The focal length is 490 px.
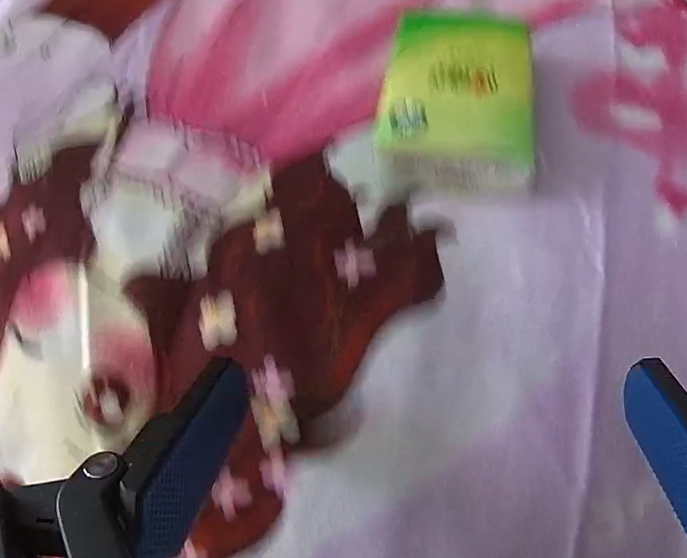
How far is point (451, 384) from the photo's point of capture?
126 mm

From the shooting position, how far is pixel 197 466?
9.4 cm

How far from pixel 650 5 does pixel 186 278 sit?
8.90 inches

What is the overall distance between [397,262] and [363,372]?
3.3cm

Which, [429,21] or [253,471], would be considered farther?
[429,21]

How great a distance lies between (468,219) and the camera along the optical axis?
5.65 inches

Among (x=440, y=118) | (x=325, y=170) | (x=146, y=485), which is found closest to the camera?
(x=146, y=485)

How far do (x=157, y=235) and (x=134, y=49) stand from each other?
0.098 metres

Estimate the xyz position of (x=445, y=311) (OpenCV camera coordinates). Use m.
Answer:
(0.028, 0.009, 0.134)

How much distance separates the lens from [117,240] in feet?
0.514

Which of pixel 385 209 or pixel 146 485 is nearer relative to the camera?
pixel 146 485

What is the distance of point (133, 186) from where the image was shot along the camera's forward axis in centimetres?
16.3

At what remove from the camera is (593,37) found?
0.163 meters

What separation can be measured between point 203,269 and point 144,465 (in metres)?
0.079

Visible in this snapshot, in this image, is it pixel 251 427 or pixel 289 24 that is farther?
pixel 289 24

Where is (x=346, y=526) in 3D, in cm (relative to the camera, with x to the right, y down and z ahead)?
(-0.2, 6.4, 11.7)

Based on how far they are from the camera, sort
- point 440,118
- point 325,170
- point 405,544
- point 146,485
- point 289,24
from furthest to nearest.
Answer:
point 289,24 > point 325,170 > point 440,118 > point 405,544 > point 146,485

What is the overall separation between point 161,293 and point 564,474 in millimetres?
127

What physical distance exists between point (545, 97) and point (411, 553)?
0.153 meters

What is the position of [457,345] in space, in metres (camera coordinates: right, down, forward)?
(0.030, 0.018, 0.130)

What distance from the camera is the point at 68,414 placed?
0.139 meters

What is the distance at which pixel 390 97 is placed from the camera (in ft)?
0.461

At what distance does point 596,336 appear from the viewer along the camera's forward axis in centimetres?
12.4
